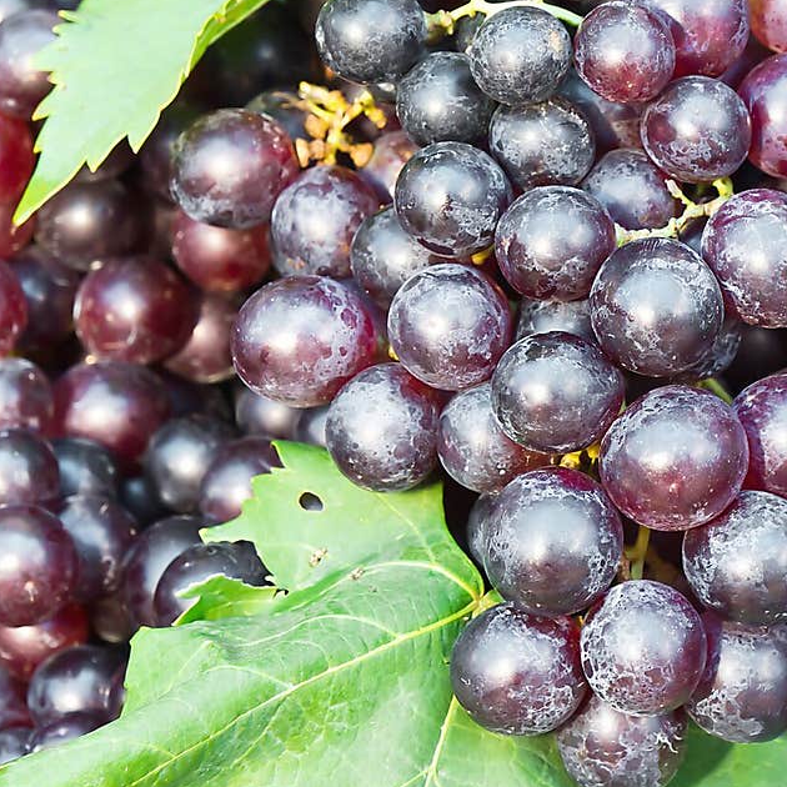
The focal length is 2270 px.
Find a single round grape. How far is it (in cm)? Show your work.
Location: (552, 541)
Edges: (549, 616), (554, 469)
Size in the image = √((554 − 549)² + (616 − 469)²) = 147 px
True size ≈ 1.9 cm
Distance from the camera = focal length × true size ÷ size in the image = 2270 × 1.9 ÷ 147 = 29.3 cm
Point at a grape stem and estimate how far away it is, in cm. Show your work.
Location: (683, 215)
Edges: (617, 244), (733, 186)
Size in the image = √((733 − 617)² + (244 − 186)²) = 130 px
True size ≈ 1.8 cm
Distance from the camera = focal length × true size ÷ size in the image = 2270 × 1.8 ÷ 130 = 31.4 cm
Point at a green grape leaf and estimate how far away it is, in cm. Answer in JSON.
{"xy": [139, 45], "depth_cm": 34.3}
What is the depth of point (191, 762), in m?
0.298
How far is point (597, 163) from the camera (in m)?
0.321
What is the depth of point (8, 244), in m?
0.374
